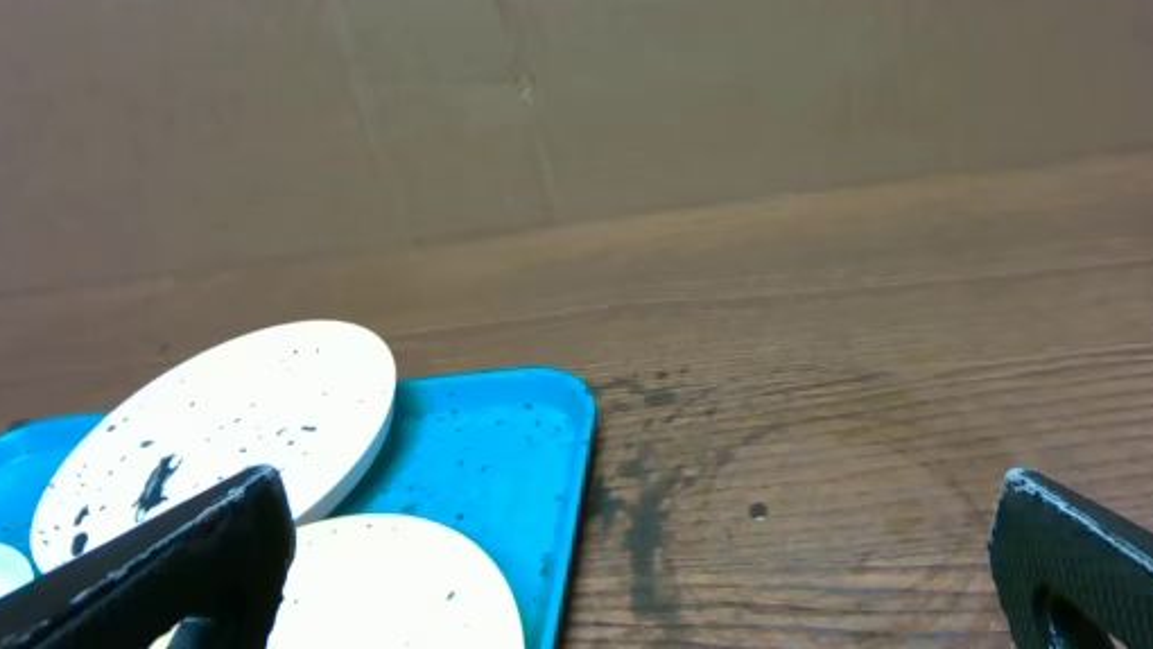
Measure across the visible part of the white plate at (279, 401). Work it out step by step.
Physical size ≈ 18.8 cm
Edge pixels: (59, 468), (393, 404)
Size in the image = sqrt((393 - 59)^2 + (468 - 404)^2) = 340 px
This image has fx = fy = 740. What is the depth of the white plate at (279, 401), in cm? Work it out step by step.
Depth = focal length * physical size / size in the image = 740 * 18.8 / 340 = 40.9 cm
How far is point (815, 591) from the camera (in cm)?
28.1
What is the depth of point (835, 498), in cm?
32.0
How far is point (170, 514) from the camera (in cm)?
7.7
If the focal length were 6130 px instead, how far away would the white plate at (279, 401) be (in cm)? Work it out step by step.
Depth = focal length * physical size / size in the image = 6130 * 18.8 / 340 = 339.0 cm
